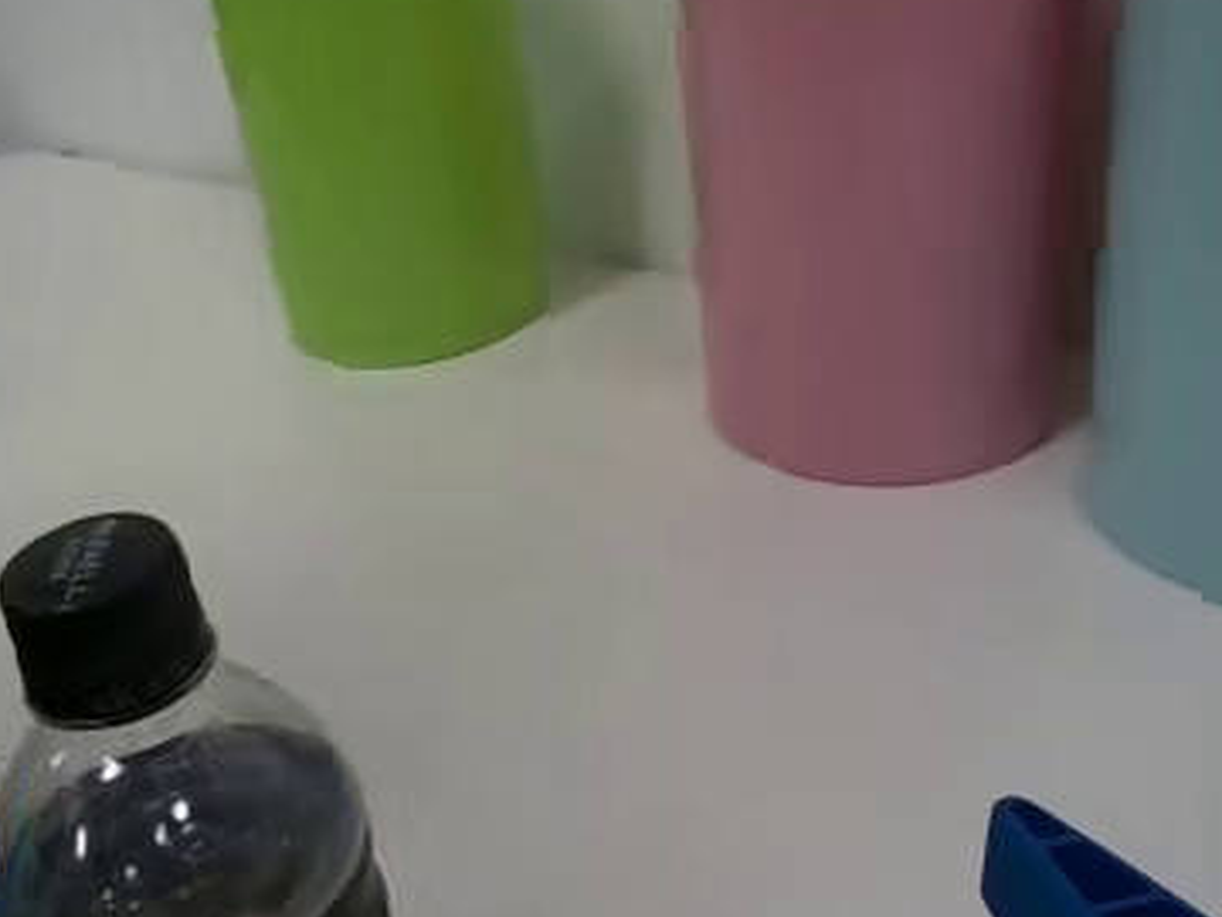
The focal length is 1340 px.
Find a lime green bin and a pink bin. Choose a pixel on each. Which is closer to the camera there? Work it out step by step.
Lime green bin: pixel (378, 76), depth ≈ 62.8 cm
Pink bin: pixel (884, 113), depth ≈ 46.8 cm
Comparison: 46.8 < 62.8
Answer: pink bin
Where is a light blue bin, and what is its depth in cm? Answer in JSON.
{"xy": [1206, 286], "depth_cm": 41.3}
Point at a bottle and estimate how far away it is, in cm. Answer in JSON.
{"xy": [198, 915], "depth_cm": 21.6}
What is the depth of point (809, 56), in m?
0.467
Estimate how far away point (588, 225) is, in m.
0.803
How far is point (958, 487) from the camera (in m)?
0.540
